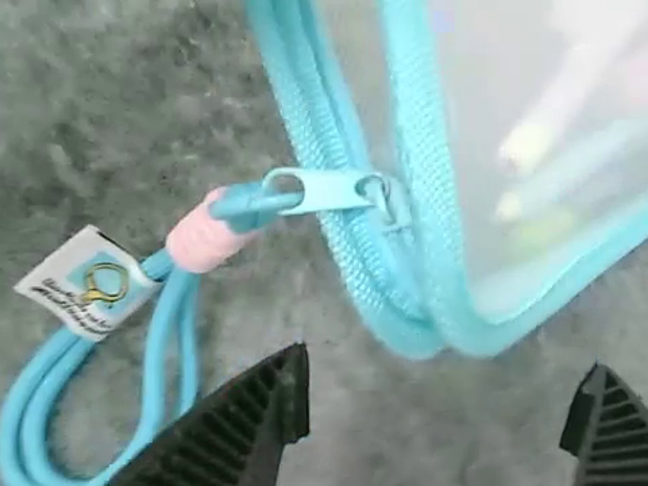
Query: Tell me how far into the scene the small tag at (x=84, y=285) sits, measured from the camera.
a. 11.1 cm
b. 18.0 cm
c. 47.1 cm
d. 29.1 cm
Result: b
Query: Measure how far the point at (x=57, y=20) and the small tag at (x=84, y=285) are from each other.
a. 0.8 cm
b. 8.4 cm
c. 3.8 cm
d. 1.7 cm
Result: b
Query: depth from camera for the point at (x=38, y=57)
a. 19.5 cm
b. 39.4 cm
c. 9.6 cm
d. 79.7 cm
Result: a
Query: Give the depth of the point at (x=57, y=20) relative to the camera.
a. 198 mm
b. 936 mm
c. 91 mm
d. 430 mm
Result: a
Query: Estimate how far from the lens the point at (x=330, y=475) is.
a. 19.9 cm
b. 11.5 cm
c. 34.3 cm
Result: a
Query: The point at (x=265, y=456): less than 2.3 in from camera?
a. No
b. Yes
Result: a
